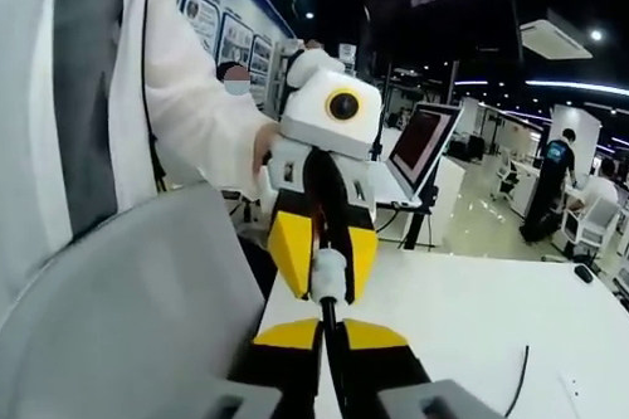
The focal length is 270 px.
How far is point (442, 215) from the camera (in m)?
2.13
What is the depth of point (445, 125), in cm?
56.1
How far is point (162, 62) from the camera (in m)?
0.25
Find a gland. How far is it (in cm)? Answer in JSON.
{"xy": [327, 272], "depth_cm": 13.3}
